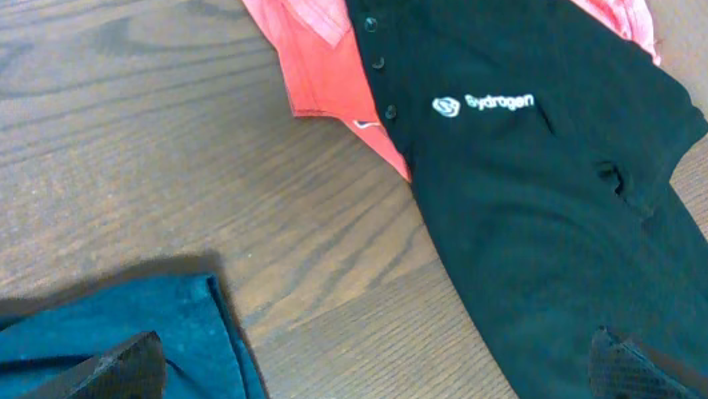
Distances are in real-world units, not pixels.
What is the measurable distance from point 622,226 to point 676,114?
13.2 cm

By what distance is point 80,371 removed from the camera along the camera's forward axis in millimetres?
75

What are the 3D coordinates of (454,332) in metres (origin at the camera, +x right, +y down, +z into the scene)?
(0.074, 0.098, 0.313)

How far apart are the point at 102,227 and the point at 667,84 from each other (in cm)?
48.6

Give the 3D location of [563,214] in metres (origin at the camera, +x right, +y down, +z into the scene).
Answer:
(0.163, 0.011, 0.329)

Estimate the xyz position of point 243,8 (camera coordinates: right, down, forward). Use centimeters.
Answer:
(-9.5, -16.5, 38.1)

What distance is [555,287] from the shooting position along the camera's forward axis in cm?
31.6

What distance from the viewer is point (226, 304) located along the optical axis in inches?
11.93

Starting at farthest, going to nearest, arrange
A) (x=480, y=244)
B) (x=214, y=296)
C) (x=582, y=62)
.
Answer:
(x=582, y=62) → (x=480, y=244) → (x=214, y=296)

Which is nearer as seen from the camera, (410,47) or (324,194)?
(324,194)

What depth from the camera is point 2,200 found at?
309mm

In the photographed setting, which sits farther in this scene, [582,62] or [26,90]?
[582,62]

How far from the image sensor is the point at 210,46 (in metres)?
0.366

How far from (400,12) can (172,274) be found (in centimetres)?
27.9

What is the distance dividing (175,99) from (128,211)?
0.312 ft

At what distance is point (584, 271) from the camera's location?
32.1 centimetres

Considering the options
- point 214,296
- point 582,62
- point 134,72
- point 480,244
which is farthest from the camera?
point 582,62

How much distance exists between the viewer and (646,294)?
32.2cm

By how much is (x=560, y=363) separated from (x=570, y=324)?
0.095ft

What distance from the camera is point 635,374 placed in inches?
2.85

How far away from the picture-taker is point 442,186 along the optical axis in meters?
0.331

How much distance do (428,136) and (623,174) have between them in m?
0.168

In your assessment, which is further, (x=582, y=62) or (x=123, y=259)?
(x=582, y=62)
